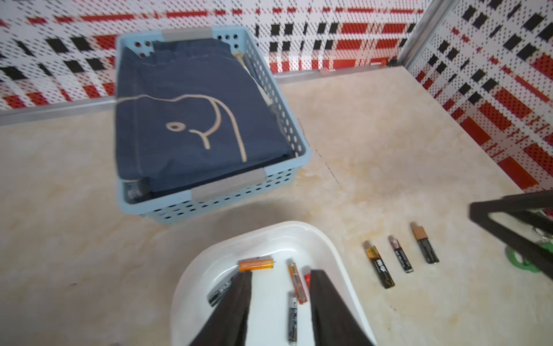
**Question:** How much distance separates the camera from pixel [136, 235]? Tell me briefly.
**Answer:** I'd say 0.250 metres.

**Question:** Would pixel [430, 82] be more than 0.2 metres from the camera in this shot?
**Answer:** Yes

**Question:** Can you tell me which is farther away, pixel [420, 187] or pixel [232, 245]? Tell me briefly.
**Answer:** Pixel [420, 187] is further.

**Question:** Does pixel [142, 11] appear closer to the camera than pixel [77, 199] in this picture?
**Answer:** No

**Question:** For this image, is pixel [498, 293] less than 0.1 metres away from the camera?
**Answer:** No

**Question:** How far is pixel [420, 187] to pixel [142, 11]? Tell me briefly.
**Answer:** Approximately 0.540 metres.

